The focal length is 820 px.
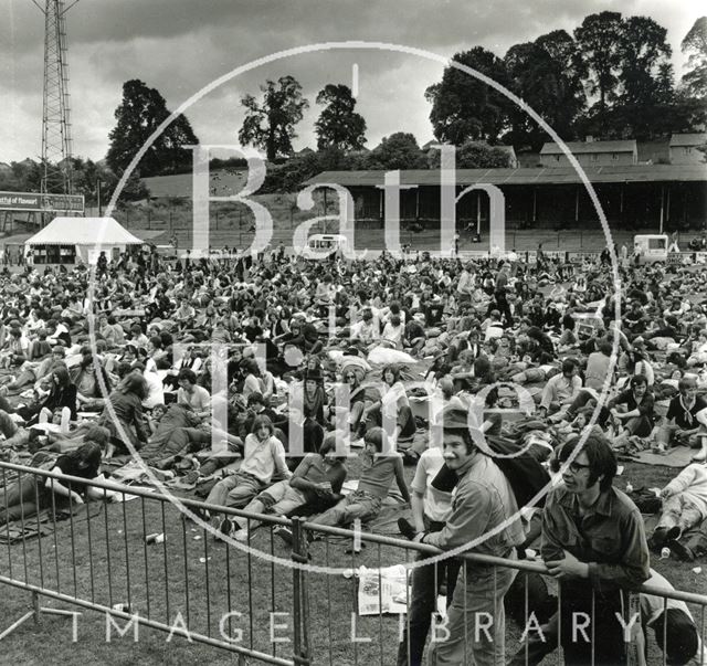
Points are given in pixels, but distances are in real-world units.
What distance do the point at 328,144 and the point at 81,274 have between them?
48.8 metres

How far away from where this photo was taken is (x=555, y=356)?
15609 mm

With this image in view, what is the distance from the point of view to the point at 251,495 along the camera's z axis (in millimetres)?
7980

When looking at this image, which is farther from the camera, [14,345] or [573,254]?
[573,254]

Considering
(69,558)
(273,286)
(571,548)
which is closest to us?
(571,548)

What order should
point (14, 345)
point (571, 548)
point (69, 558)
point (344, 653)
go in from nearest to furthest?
point (571, 548) < point (344, 653) < point (69, 558) < point (14, 345)

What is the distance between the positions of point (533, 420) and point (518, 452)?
17.9 feet

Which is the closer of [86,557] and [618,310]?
[86,557]

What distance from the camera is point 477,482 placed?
408cm

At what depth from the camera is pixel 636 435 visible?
986 centimetres

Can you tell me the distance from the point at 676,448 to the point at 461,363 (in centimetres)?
396

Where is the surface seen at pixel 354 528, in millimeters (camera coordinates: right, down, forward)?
(5, 1763, 7438)

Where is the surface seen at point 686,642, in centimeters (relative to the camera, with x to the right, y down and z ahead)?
(181, 168, 449)

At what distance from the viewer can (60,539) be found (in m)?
7.30

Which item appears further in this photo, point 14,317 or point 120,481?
point 14,317

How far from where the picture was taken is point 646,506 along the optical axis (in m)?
7.62

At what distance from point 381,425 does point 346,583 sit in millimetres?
3558

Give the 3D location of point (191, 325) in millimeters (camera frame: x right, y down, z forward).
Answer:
(-3989, -191, 20328)

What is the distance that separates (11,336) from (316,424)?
10135mm

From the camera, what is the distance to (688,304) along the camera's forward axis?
70.0 feet

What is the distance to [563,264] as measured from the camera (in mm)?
38438

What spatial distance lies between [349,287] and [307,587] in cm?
2129

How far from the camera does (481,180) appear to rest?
56250 mm
